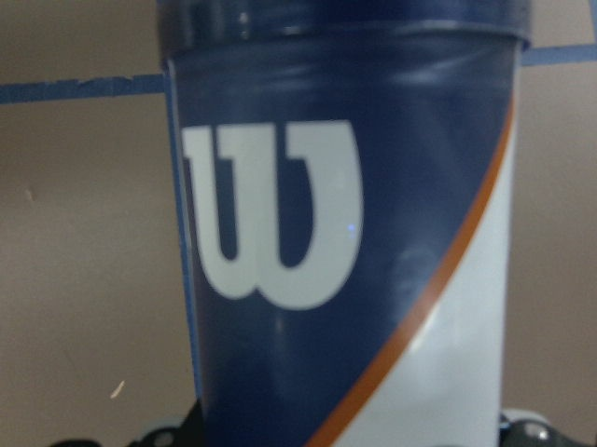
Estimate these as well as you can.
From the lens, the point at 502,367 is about 22.6 cm away.
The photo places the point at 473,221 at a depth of 9.6 cm.
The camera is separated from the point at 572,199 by 23.5 cm.
